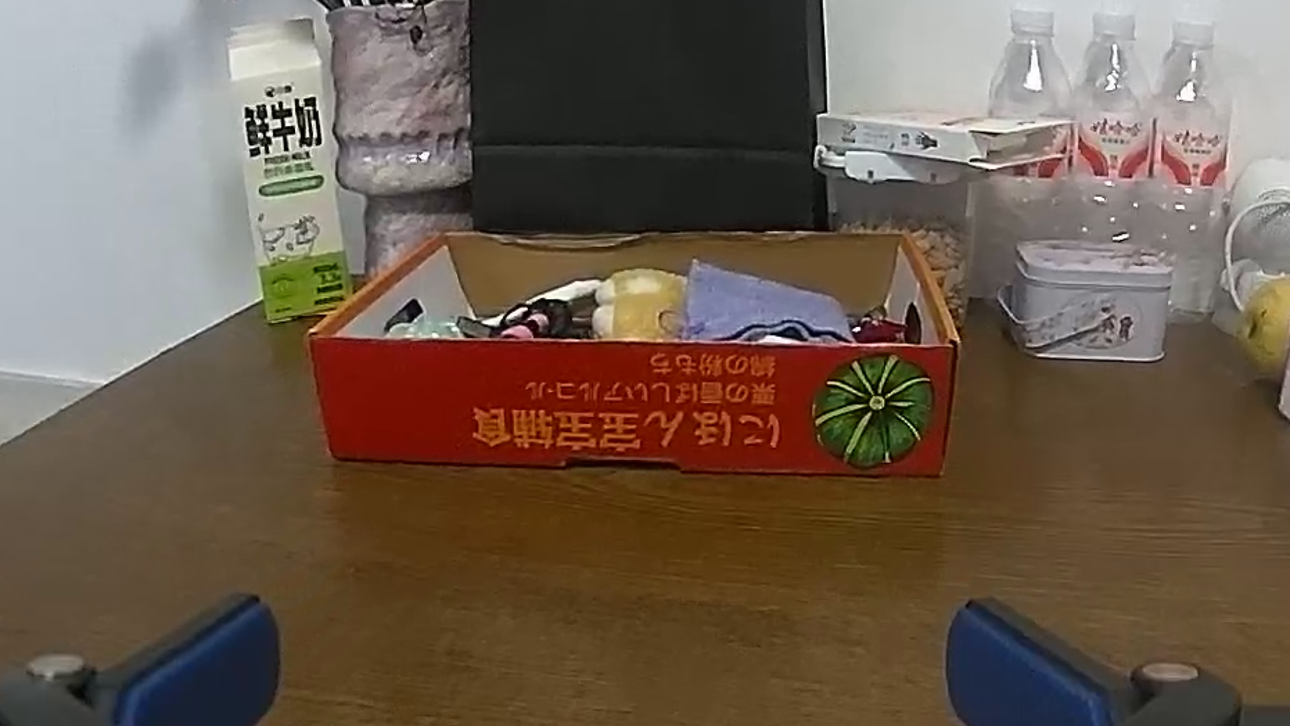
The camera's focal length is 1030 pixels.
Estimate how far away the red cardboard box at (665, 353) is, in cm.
51.6
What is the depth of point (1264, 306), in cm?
56.1
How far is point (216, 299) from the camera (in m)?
1.021
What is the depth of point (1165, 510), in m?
0.445
